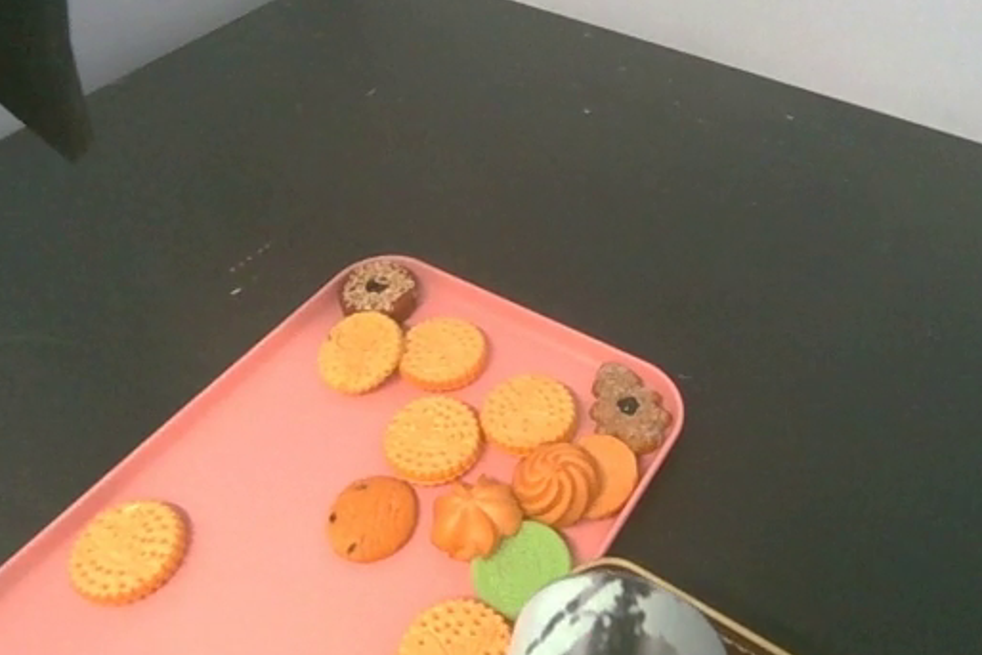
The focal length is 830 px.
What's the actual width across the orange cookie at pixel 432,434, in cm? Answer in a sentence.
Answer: That'd be about 4.8 centimetres.
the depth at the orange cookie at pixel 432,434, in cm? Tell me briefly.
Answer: Somewhere near 40.5 centimetres.
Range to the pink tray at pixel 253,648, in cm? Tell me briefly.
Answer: Depth: 34.1 centimetres.
